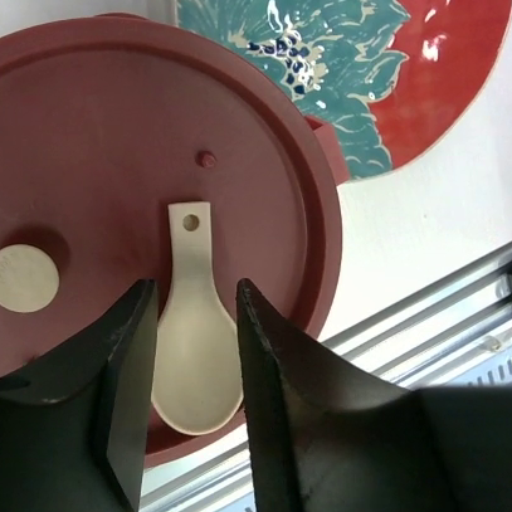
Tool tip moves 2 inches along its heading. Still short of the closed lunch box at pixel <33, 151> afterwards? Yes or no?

No

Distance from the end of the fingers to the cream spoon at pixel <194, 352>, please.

Around 1.0 inches, I'd say.

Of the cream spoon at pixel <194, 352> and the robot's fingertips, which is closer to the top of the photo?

The robot's fingertips are closer to the top edge than the cream spoon at pixel <194, 352>.

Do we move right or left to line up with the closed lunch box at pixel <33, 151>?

From what I can see, left.

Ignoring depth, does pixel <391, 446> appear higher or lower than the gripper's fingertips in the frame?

Pixel <391, 446> is lower in the frame.

